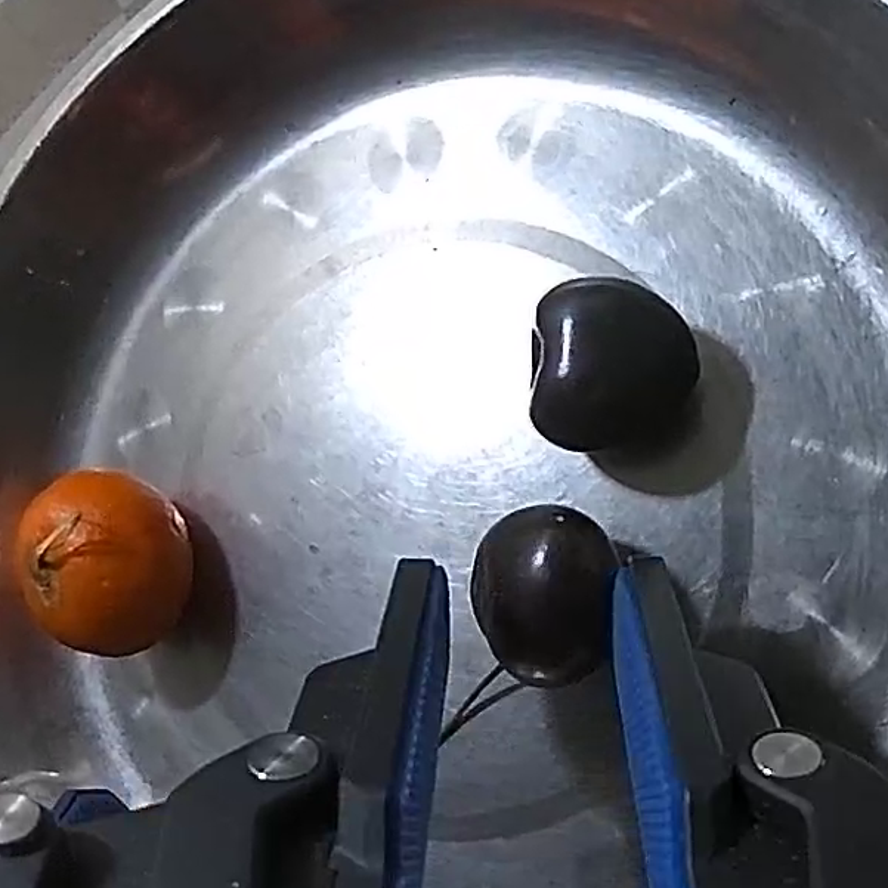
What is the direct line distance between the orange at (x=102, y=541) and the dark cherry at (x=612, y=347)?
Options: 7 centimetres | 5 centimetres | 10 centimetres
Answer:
10 centimetres
